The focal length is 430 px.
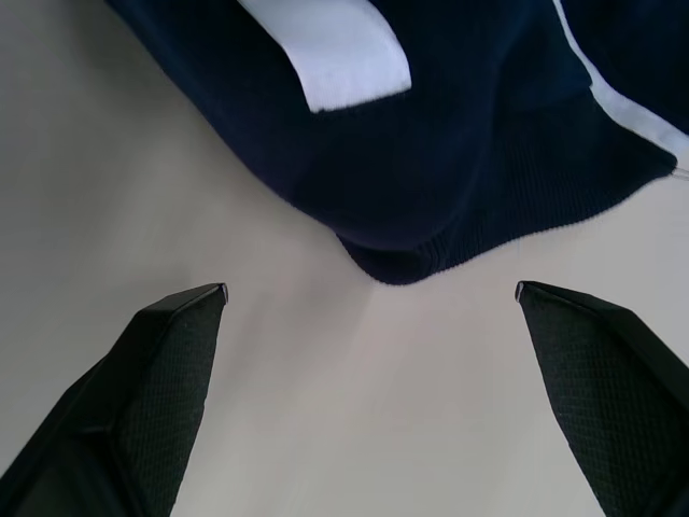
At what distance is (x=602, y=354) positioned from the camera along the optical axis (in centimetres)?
7.1

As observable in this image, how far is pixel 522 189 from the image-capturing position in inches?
5.56

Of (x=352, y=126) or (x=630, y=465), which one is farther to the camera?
(x=352, y=126)

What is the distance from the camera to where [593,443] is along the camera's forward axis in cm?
7.3

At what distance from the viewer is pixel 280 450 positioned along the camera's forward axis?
12.7cm

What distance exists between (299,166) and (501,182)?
79 mm

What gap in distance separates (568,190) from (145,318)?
0.138 metres

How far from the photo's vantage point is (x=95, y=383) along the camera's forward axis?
0.060 meters

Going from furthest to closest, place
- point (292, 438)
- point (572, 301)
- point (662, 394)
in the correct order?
point (292, 438) → point (572, 301) → point (662, 394)

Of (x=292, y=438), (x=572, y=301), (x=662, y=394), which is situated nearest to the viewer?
(x=662, y=394)

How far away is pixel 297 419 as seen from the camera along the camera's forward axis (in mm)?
131

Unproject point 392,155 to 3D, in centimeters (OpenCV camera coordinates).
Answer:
(1.2, -2.3, 9.4)

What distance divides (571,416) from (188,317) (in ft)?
0.242

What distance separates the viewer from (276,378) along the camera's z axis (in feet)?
0.412

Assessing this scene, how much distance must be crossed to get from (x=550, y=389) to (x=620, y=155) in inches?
4.31

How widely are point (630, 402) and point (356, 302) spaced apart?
0.278ft

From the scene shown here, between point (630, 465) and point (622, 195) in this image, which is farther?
point (622, 195)

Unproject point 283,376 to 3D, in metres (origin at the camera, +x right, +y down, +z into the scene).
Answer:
(-0.016, 0.035, 0.127)

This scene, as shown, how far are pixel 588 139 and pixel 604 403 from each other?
0.113 m

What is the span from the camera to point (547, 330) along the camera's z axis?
0.089 meters

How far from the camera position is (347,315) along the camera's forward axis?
0.139m

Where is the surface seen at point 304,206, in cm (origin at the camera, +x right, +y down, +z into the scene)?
(-0.8, -1.1, 9.3)

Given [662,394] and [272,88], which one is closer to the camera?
[662,394]
